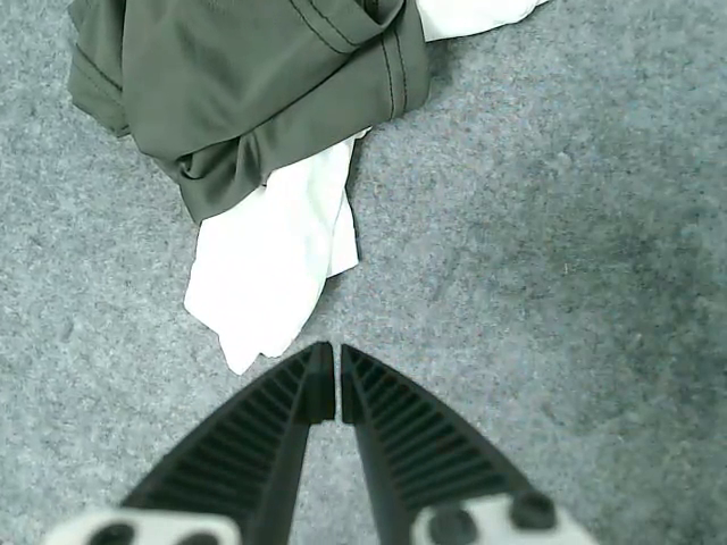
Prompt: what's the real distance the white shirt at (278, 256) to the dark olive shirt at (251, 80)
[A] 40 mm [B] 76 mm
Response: B

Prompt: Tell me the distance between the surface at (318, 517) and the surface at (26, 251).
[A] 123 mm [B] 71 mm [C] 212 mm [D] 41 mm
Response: C

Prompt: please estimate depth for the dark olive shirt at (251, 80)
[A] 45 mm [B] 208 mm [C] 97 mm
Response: B

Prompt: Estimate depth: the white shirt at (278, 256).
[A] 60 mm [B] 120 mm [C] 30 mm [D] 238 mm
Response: D

